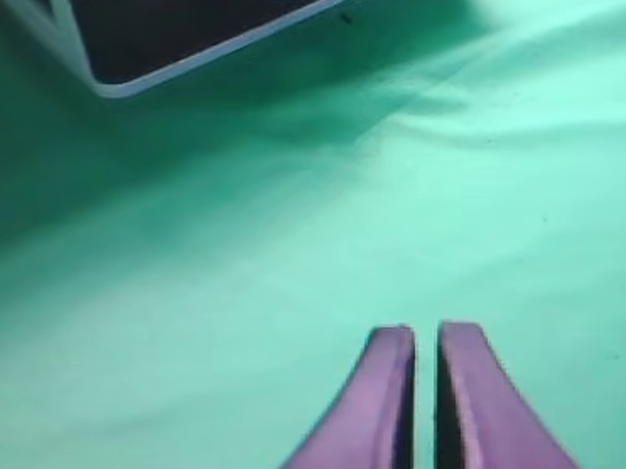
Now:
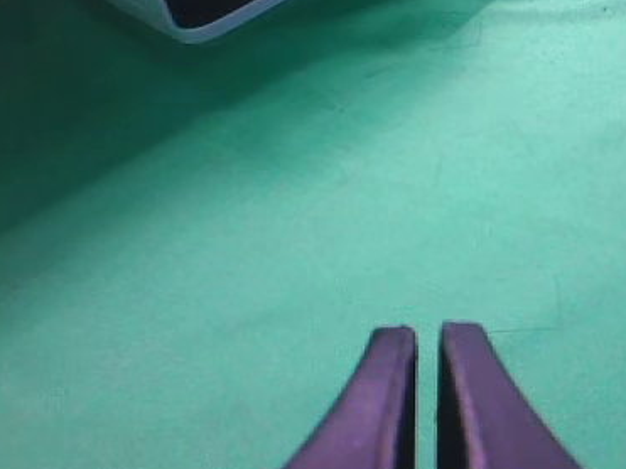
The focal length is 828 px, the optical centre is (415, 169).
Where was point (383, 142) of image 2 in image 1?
[280, 247]
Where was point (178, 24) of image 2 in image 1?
[96, 79]
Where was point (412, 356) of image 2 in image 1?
on the gripper
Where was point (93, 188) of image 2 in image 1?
out of view
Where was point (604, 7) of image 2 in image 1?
[490, 138]
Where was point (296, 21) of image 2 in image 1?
[211, 92]
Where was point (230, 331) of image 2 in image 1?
[122, 428]
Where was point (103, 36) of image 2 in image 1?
[17, 69]
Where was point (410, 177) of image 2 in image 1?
[300, 291]
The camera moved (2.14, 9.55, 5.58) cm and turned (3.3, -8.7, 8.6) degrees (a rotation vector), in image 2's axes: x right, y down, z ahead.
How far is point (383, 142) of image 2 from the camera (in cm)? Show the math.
In image 1: (280, 247)
Lens distortion: small
Without the rotation = (280, 247) rotated by (-3.3, 8.7, -8.6) degrees = (423, 304)
Parallax in y = 304 − 142 = 162 px
Pixels from centre = 304 − 169 = 135 px
Depth = (focal length × move down − pixels from centre × move ahead) ÷ parallax = (828 × 9.55 − 135 × 5.58) ÷ 162 = (7907.4 − 753.3) ÷ 162 = 7154.1 ÷ 162 = 44.2 cm
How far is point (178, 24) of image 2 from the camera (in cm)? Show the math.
In image 1: (96, 79)
Lens distortion: small
Without the rotation = (96, 79) rotated by (-3.3, 8.7, -8.6) degrees = (228, 167)
Parallax in y = 167 − 24 = 143 px
Pixels from centre = 167 − 169 = -2 px
Depth = (focal length × move down − pixels from centre × move ahead) ÷ parallax = (828 × 9.55 − (-2) × 5.58) ÷ 143 = (7907.4 − (-11.16)) ÷ 143 = 7918.56 ÷ 143 = 55.4 cm
